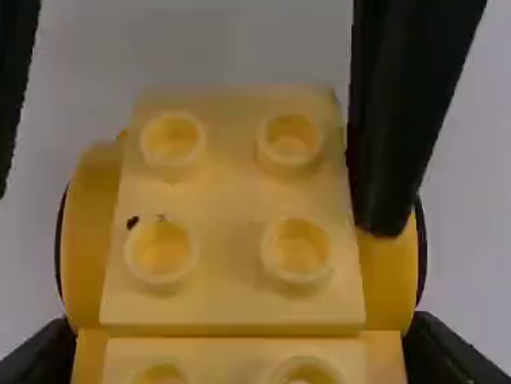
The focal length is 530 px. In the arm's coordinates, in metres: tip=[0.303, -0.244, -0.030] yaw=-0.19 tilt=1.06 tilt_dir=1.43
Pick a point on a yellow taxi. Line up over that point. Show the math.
Yellow taxi: pixel (234, 231)
Going straight down, the gripper lands at: (241, 345)
Error right in the picture: about 0.002 m
Error up in the picture: about 0.006 m
Picture right, in the arm's axes = (cos(yaw), sin(yaw)) = (cos(-0.19), sin(-0.19)) = (0.982, -0.189)
Picture up, in the arm's axes = (-sin(yaw), cos(yaw)) = (0.189, 0.982)
Move = error right * picture right + error up * picture up = 0.002 * (0.982, -0.189) + 0.006 * (0.189, 0.982) = (0.003, 0.006) m
New position = tip + move = (0.303, -0.244) + (0.003, 0.006) = (0.306, -0.238) m
Length of the move = sqrt(0.003^2 + 0.006^2) = 0.007 m
Lined up before moving (within 0.02 m)? 0.007 < 0.02, so yes
